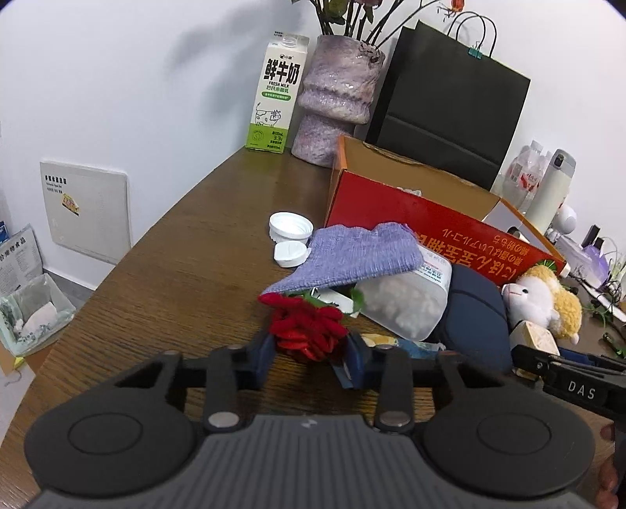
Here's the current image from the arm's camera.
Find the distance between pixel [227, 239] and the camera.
25.5 cm
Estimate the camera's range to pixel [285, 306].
14.8 cm
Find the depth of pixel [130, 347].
14.2 cm
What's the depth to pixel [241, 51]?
48.8 cm
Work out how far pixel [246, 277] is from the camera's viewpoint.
22.0 cm
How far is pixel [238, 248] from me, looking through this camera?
24.7 cm
